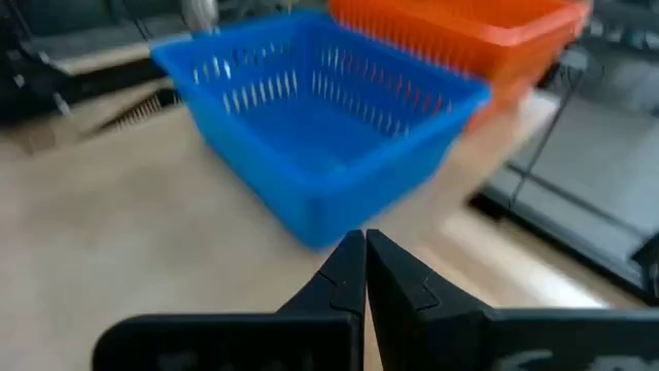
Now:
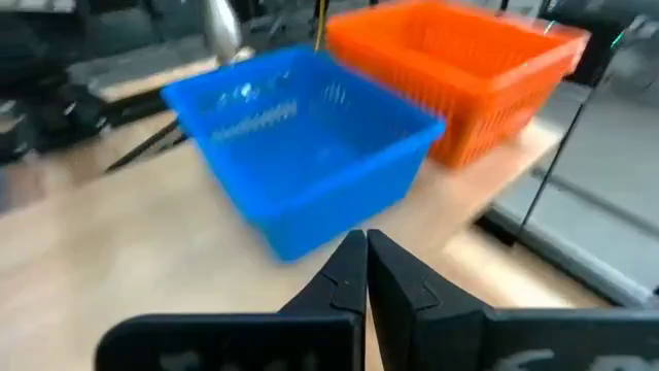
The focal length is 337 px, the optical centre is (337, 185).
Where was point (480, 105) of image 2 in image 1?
[499, 62]
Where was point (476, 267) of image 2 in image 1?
[468, 241]
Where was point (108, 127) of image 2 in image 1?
[65, 104]
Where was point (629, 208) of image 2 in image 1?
[586, 190]
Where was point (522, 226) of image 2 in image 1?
[511, 200]
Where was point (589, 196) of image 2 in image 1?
[551, 179]
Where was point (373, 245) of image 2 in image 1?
on the gripper
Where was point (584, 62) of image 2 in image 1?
hidden
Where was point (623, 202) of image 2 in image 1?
[580, 185]
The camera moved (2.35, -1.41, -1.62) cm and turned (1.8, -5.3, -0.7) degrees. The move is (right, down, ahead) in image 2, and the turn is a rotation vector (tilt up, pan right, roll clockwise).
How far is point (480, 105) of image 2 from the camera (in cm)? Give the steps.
In image 1: (499, 62)
Lens distortion: small
Without the rotation = (499, 62) rotated by (-1.8, 5.3, 0.7) degrees = (539, 70)
Parallax in x = 539 − 480 = 59 px
Pixels from centre = 539 − 337 = 202 px
Depth = (focal length × move right − pixels from centre × move ahead) / parallax = (337 × 2.35 − 202 × (-1.62)) / 59 = (791.95 − (-327.24)) / 59 = 1119.19 / 59 = 19.0 cm
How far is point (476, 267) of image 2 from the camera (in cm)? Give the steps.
In image 1: (468, 241)
Lens distortion: small
Without the rotation = (468, 241) rotated by (-1.8, 5.3, 0.7) degrees = (505, 256)
Parallax in x = 505 − 476 = 29 px
Pixels from centre = 505 − 337 = 168 px
Depth = (focal length × move right − pixels from centre × move ahead) / parallax = (337 × 2.35 − 168 × (-1.62)) / 29 = (791.95 − (-272.16)) / 29 = 1064.11 / 29 = 36.7 cm
